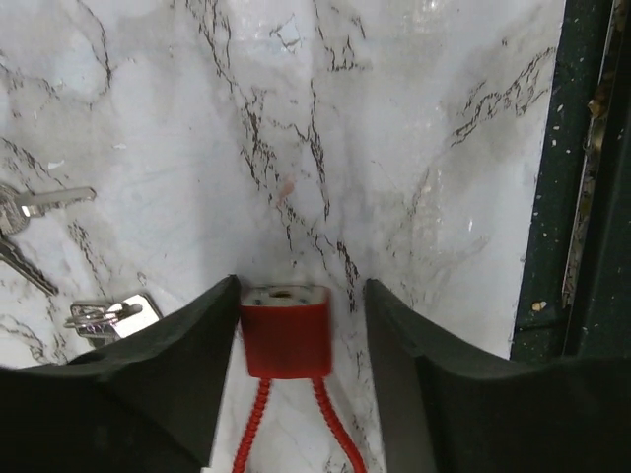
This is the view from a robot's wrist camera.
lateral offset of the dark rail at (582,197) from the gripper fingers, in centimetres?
11.2 centimetres right or so.
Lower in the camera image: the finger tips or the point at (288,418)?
In the camera image, the point at (288,418) appears lower than the finger tips.
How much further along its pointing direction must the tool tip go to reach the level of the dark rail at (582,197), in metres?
Roughly 0.030 metres.
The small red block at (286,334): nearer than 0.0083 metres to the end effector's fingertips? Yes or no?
no
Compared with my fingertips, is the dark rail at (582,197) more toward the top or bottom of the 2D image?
The dark rail at (582,197) is nearer the top of the 2D image than the fingertips.
